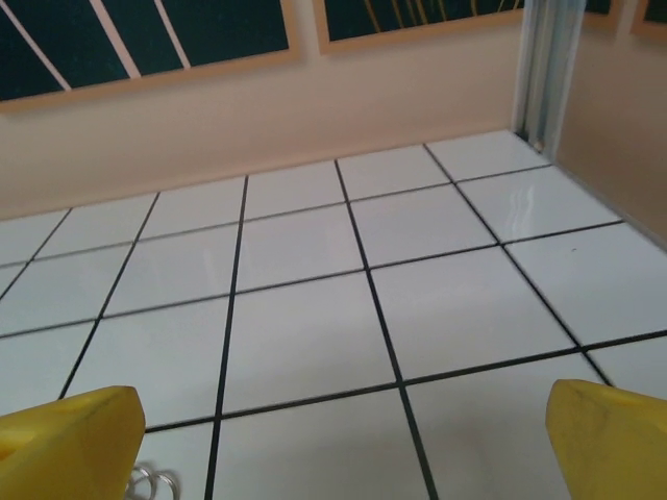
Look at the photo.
I'm trying to figure out how much farther back the spot at pixel 331,39 is than the spot at pixel 474,300. Any idea in cm? Answer in JSON. -> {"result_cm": 16.8}
What depth does the camera see the spot at pixel 607,67 at in cm? Answer in JSON. -> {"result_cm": 38.0}
Tell me whether the spot at pixel 570,55 is closer to the camera than the spot at pixel 450,282. Answer in JSON. -> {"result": false}
